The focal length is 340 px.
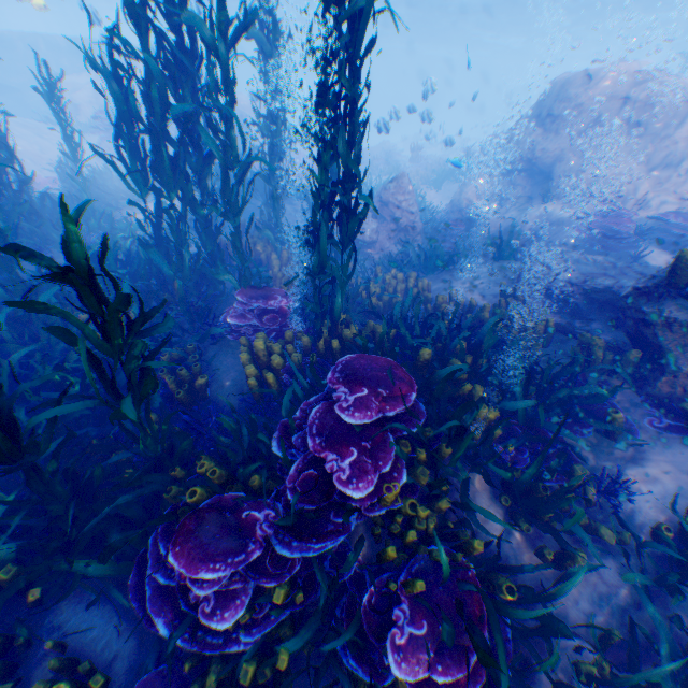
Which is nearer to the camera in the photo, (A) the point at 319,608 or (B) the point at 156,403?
(A) the point at 319,608

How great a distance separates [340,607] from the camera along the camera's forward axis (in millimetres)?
3197

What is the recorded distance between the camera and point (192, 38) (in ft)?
16.2

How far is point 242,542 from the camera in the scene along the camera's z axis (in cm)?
286

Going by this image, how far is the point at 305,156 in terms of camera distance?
27.2m

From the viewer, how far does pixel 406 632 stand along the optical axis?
2744mm

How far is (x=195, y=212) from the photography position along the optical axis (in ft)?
20.4

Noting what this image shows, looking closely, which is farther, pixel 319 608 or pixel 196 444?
pixel 196 444

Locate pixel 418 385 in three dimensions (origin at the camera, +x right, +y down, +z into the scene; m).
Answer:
(1.05, 0.58, 4.82)

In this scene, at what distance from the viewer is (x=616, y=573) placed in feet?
11.9

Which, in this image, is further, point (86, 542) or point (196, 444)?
point (196, 444)

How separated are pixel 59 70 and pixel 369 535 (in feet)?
124

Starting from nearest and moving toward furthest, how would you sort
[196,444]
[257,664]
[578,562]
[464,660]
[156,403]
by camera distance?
[464,660]
[257,664]
[578,562]
[196,444]
[156,403]

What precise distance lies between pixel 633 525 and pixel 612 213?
27.0 feet

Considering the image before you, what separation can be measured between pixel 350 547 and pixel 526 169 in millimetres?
13986

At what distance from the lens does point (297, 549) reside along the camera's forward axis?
9.80ft

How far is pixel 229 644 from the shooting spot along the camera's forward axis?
2936 millimetres

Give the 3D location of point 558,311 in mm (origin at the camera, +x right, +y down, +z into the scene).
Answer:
(3962, -606, 6355)

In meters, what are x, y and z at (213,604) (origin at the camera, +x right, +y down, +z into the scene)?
(-1.09, 2.18, 2.88)

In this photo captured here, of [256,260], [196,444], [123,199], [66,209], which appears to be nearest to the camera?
[66,209]

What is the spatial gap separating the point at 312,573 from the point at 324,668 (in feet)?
2.40

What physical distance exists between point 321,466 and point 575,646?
2.75 m

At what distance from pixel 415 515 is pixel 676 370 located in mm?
4012
